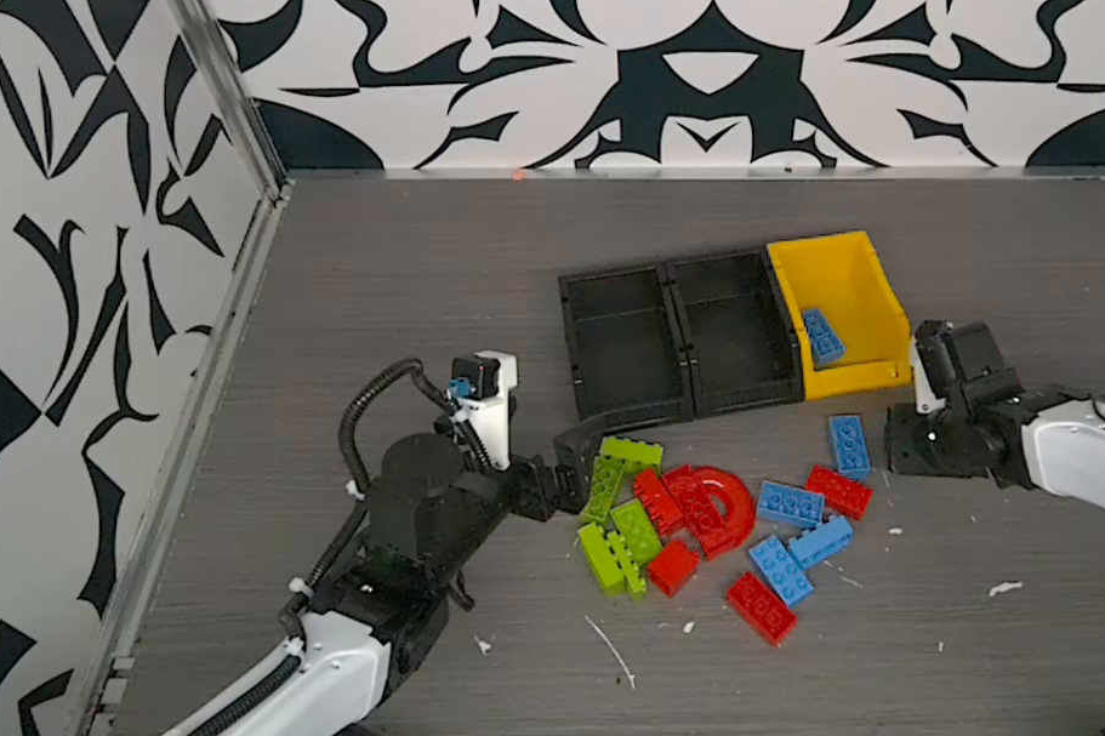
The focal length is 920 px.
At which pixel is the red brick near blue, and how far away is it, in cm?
(841, 492), 93.6 cm
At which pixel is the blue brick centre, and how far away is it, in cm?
(776, 502), 93.0 cm
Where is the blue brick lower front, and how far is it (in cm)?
(774, 558), 89.2 cm
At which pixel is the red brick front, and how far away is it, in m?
(750, 597), 0.870 m
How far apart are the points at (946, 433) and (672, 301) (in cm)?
33.5
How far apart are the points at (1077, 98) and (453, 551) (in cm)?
96.7
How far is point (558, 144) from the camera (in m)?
1.25
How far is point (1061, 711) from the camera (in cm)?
81.7
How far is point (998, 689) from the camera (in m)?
0.83
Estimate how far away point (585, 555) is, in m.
0.90
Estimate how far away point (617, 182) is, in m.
1.25
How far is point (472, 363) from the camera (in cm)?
72.8
